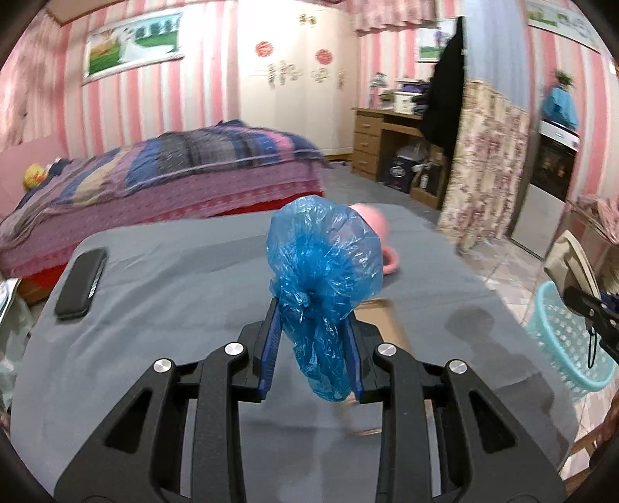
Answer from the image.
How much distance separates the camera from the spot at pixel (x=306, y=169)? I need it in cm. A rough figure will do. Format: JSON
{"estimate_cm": 123}
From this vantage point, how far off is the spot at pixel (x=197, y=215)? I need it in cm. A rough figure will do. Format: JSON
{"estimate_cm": 105}
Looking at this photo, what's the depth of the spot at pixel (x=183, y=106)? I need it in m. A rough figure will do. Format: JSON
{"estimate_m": 2.19}
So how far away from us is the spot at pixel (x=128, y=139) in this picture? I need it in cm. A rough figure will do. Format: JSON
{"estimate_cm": 199}
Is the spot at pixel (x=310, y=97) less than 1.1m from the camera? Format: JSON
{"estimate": false}
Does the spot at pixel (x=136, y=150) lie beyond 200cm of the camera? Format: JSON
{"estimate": false}
